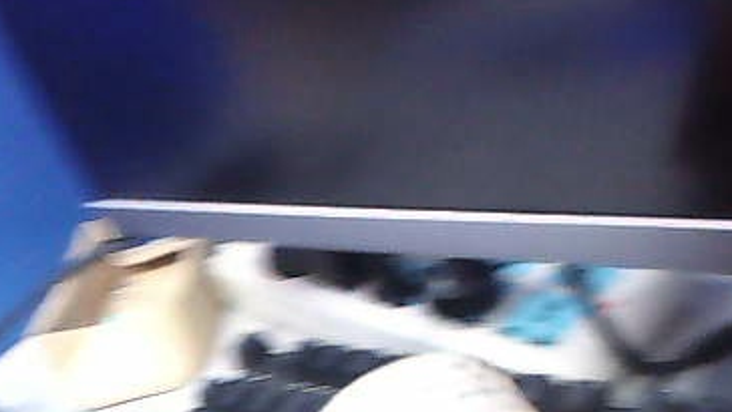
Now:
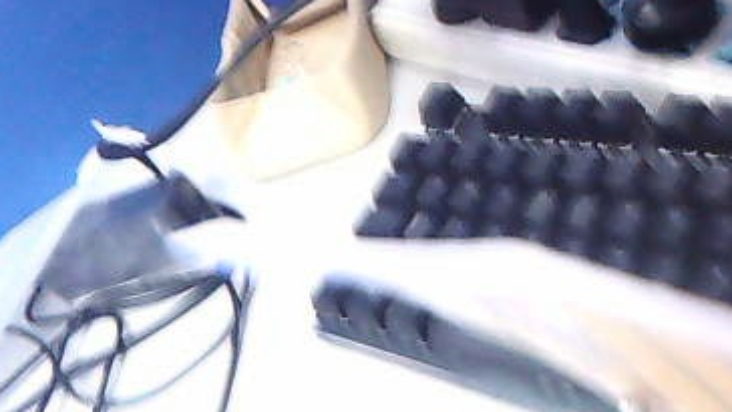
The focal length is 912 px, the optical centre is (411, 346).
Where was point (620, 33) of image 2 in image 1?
[418, 301]
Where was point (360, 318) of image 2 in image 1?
out of view
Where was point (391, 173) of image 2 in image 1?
out of view
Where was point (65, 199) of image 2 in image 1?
out of view
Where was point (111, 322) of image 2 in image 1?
out of view
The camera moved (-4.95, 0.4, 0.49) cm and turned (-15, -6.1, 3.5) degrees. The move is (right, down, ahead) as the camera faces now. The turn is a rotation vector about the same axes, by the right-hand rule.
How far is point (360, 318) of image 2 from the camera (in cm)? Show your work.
Match in image 1: out of view, so can't triangulate
Depth ~ 39.1 cm
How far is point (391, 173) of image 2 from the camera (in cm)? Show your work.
Match in image 1: out of view, so can't triangulate
Depth ~ 42.8 cm
